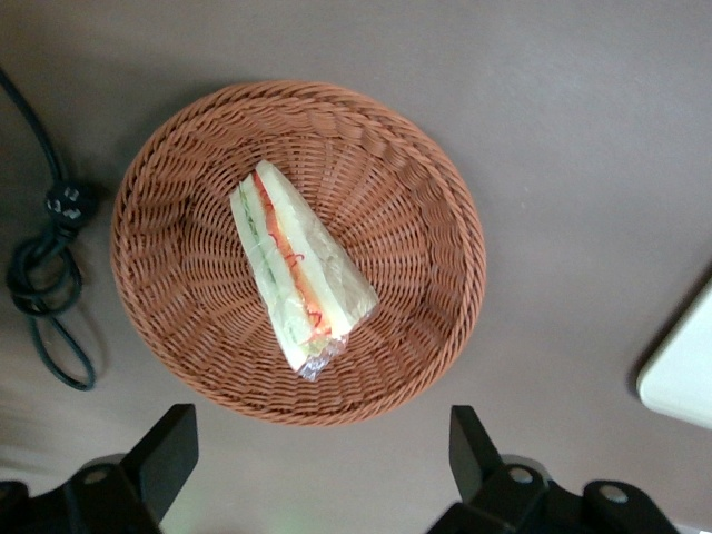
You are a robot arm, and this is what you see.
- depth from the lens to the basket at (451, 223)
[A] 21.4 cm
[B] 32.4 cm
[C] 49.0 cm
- B
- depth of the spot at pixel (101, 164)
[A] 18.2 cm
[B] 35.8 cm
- B
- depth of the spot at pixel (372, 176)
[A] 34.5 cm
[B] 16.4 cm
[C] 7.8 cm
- A
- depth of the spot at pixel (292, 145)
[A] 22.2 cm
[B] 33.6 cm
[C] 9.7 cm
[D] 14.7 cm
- B
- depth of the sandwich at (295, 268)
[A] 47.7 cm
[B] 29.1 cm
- B
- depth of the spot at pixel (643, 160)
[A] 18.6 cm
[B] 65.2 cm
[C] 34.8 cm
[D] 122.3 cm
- C
